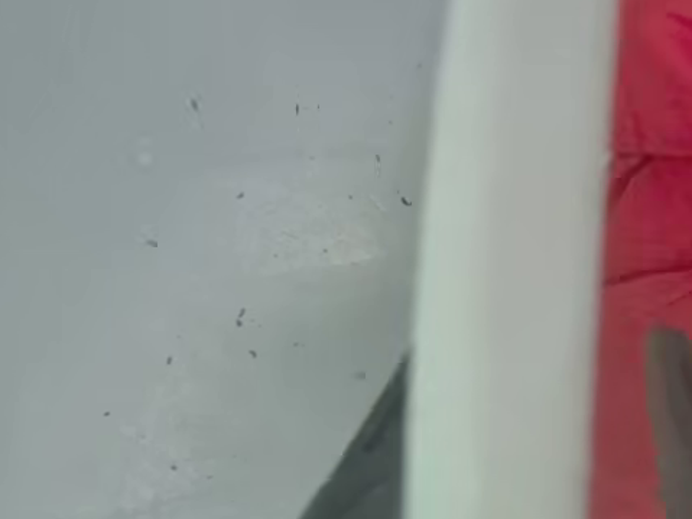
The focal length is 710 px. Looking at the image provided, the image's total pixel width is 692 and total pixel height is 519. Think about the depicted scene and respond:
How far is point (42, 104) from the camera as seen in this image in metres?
0.240

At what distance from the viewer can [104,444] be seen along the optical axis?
9.74 inches

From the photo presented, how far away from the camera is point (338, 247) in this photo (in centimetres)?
22.8

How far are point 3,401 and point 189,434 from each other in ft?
0.184

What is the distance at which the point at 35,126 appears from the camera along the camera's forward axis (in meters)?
0.241

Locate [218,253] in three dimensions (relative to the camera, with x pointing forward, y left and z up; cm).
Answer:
(23.6, 3.7, 0.1)

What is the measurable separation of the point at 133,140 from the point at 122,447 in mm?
94

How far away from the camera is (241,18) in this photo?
22.7 centimetres

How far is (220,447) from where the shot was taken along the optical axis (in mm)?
241

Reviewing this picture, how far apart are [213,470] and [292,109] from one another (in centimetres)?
11.6

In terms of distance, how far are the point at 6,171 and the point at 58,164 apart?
0.049 feet

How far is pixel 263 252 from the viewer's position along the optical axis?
23.3 cm

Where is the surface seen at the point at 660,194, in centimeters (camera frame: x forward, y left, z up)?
(17.4, -8.0, 1.8)

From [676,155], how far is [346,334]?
0.378 ft

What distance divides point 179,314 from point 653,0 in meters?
0.165

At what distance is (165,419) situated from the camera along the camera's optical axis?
243mm

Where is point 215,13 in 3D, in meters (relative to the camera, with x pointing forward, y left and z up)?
(0.228, 0.035, 0.071)

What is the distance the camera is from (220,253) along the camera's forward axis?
23.6 centimetres
